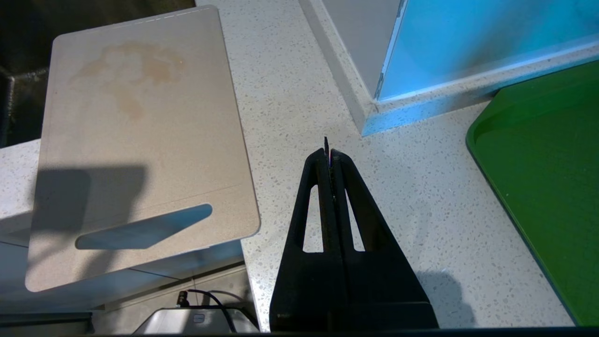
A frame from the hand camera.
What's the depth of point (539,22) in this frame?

Point (539,22) sits about 11.6 in away.

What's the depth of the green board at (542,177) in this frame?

The green board at (542,177) sits about 13.6 in away.

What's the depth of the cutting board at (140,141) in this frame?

The cutting board at (140,141) sits about 15.1 in away.

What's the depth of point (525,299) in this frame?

Point (525,299) sits about 11.6 in away.

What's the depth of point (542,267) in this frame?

Point (542,267) sits about 11.9 in away.

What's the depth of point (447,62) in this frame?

Point (447,62) sits about 12.3 in away.

